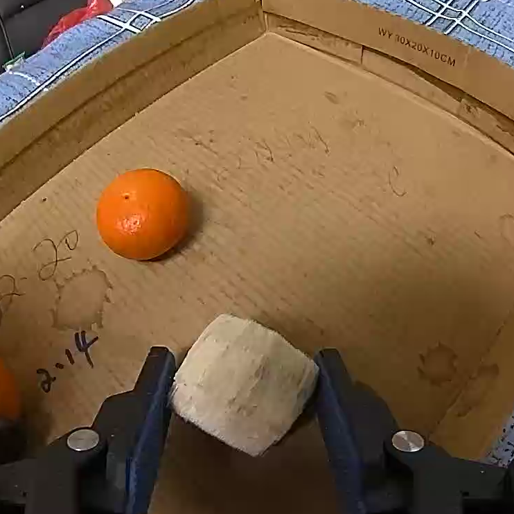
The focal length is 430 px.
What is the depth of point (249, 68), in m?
0.217
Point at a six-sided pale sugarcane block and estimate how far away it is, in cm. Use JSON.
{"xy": [245, 384], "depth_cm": 9.7}
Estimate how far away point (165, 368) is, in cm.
10.8
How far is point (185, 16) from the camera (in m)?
0.197
